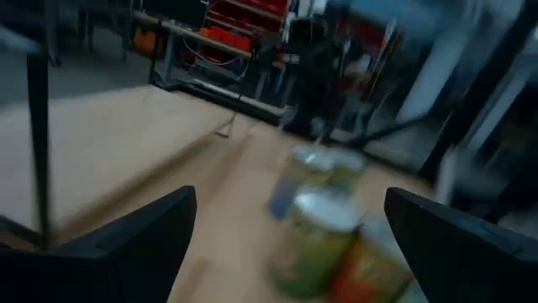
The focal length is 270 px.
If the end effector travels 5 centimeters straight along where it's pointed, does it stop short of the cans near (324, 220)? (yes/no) Yes
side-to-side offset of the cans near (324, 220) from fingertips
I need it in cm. Right by 3.8 centimeters
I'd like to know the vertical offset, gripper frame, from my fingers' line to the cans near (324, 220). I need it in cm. Down by 8.5 centimeters
